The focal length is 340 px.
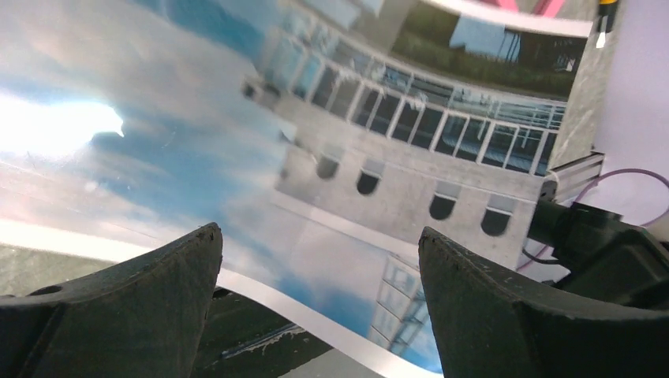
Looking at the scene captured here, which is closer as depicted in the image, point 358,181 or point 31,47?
point 31,47

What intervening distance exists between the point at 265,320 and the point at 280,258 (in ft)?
0.28

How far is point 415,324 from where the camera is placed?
22.3 centimetres

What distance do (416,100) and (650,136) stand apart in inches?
22.87

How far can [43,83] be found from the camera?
0.19m

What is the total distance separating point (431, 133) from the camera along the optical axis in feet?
0.87

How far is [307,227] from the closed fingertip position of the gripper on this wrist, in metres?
0.13

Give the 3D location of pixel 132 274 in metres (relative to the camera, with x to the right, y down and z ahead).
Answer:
(-0.052, 0.022, 0.088)

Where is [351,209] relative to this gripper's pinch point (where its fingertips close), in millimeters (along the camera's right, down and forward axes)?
(21, -3, 124)

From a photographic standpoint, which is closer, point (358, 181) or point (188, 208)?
point (188, 208)

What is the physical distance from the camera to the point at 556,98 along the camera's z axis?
241 millimetres

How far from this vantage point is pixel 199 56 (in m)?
0.23

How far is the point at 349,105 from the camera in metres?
0.28

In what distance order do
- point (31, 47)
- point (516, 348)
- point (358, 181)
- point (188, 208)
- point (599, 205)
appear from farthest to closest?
point (599, 205), point (358, 181), point (188, 208), point (31, 47), point (516, 348)

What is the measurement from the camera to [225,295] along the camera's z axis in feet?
0.96

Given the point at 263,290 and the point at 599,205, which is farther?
the point at 599,205

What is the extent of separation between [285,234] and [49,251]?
156mm

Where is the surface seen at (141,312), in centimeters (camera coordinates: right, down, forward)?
(-4.9, 3.1, 8.6)

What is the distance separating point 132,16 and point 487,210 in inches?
10.10

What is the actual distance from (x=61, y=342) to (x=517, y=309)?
0.287 feet

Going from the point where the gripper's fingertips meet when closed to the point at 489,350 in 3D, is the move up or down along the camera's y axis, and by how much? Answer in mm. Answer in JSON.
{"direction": "down", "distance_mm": 21}

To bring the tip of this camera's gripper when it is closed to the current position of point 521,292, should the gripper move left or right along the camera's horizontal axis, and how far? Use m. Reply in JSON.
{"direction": "right", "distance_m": 0.049}

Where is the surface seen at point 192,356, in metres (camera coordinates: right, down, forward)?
(-0.050, 0.058, 0.119)

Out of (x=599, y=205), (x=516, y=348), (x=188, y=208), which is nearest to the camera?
(x=516, y=348)

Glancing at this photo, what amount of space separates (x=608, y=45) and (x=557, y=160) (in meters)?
0.20

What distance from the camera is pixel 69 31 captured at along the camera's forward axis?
18.7 centimetres

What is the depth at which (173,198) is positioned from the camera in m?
0.24
